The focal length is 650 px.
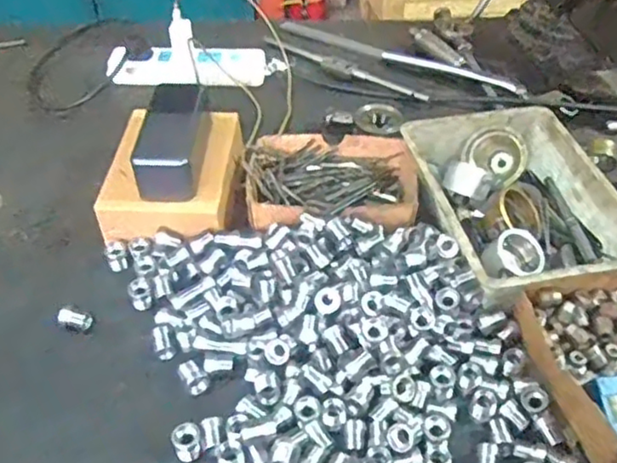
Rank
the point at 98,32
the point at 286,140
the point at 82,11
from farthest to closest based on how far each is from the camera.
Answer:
the point at 82,11
the point at 98,32
the point at 286,140

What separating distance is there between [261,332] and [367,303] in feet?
0.310

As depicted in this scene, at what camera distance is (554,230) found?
2.123 ft

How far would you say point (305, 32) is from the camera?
1.028m

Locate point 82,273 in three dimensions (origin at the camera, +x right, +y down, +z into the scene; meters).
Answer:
(-0.212, 0.040, 0.628)

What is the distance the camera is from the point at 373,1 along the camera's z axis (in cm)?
220.9

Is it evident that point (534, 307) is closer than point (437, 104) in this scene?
Yes

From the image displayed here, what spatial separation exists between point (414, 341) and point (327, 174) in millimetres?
227

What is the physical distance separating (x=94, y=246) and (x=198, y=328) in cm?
16.0

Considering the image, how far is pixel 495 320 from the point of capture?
0.549 metres

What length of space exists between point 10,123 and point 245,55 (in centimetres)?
31.1

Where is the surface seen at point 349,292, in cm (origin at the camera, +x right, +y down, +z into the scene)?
(3.5, 5.2, 55.3)

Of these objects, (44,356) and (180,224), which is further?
(180,224)

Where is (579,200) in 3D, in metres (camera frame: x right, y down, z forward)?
(0.276, -0.032, 0.653)

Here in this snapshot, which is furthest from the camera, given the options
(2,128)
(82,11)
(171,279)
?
(82,11)

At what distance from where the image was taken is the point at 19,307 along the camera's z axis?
592 millimetres

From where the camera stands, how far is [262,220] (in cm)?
63.8

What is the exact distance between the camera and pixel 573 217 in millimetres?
652

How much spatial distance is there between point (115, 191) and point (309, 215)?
18.7cm

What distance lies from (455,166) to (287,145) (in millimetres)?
184

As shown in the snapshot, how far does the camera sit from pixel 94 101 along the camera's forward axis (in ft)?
2.874

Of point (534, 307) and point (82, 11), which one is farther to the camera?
point (82, 11)

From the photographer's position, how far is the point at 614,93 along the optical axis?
901 millimetres
